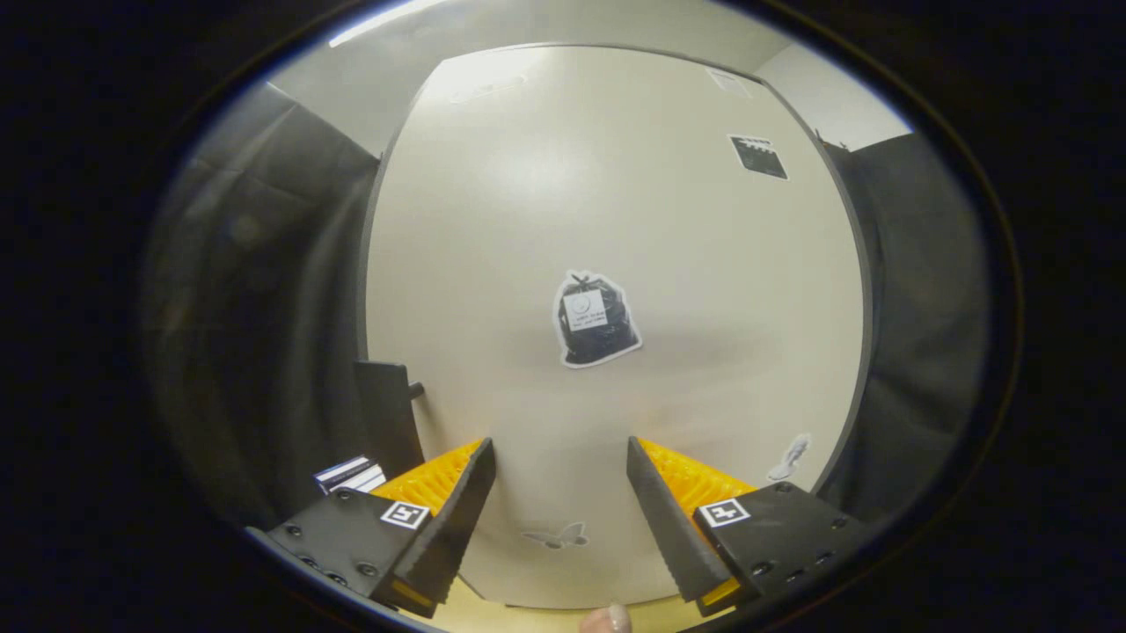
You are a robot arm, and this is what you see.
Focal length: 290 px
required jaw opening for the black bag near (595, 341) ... 32 millimetres
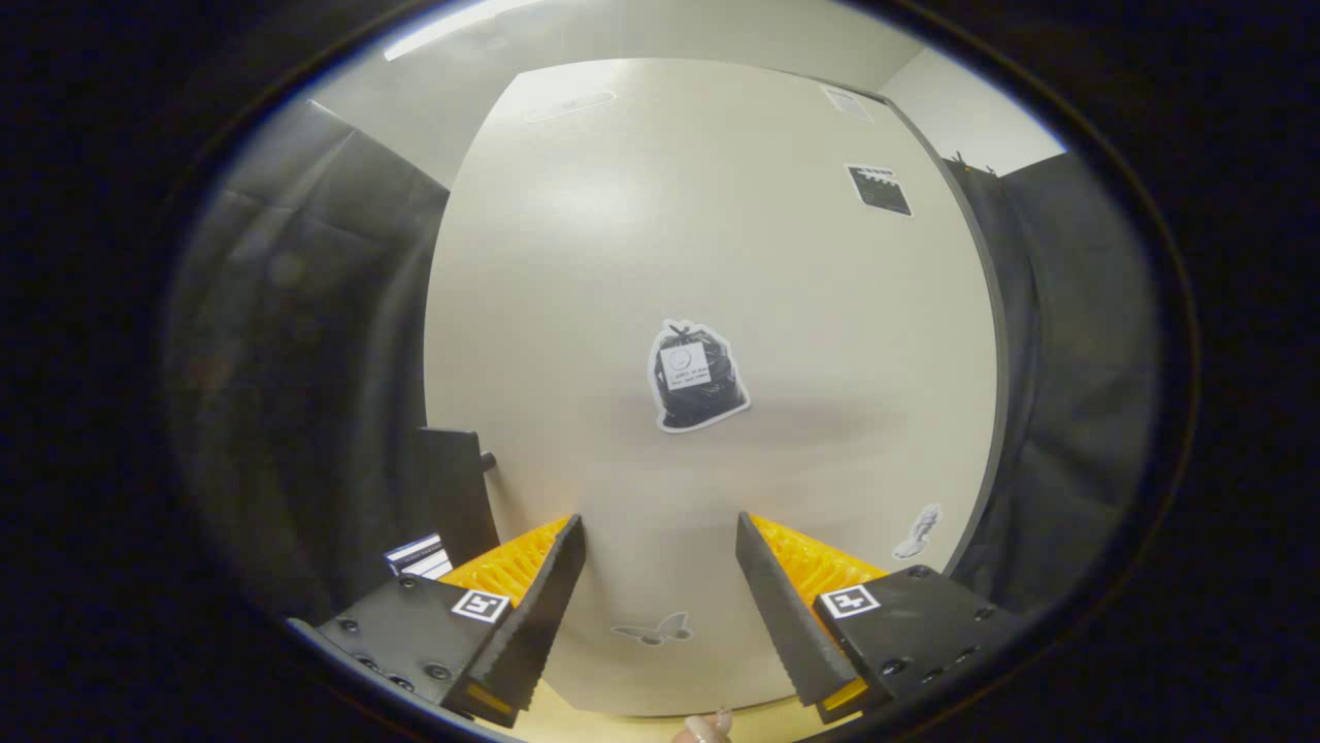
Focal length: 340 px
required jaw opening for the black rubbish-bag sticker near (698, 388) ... 38 millimetres
